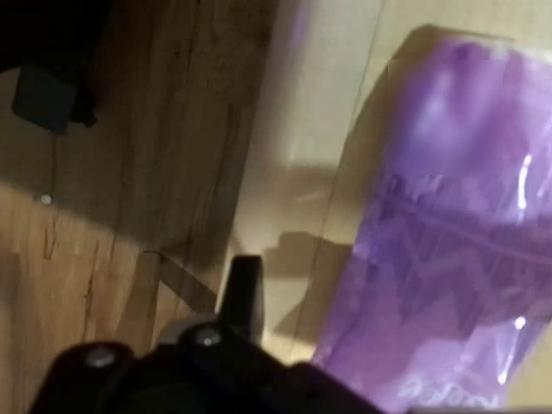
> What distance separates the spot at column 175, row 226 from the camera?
Approximately 1.038 m.
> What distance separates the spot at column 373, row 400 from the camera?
Approximately 0.165 m.
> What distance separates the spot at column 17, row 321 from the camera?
Approximately 1.118 m.
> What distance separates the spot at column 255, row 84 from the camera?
Approximately 0.941 m.
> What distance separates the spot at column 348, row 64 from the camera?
Approximately 0.161 m.
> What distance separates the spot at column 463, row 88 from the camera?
Approximately 0.147 m.
